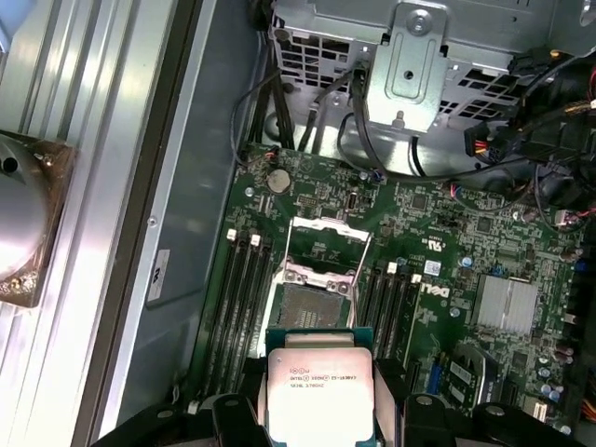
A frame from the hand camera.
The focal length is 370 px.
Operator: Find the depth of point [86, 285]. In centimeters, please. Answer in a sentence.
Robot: The depth of point [86, 285] is 35.0 cm.
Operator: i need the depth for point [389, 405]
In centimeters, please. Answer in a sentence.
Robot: Looking through the camera, point [389, 405] is about 11.8 cm away.
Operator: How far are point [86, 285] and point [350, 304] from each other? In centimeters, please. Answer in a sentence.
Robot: Point [86, 285] and point [350, 304] sit about 25.0 cm from each other.
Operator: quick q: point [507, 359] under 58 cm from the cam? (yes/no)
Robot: yes
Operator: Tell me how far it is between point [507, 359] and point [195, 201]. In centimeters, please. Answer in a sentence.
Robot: The 3D distance between point [507, 359] and point [195, 201] comes to 28.5 cm.
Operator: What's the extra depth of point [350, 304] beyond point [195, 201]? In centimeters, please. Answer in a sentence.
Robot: The camera's distance to point [350, 304] is greater than its distance to point [195, 201] by 6.7 cm.
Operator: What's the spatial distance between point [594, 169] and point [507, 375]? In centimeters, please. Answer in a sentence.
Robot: The Euclidean distance from point [594, 169] to point [507, 375] measures 17.8 cm.
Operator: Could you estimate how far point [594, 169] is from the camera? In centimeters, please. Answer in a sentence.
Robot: The camera is separated from point [594, 169] by 26.8 cm.
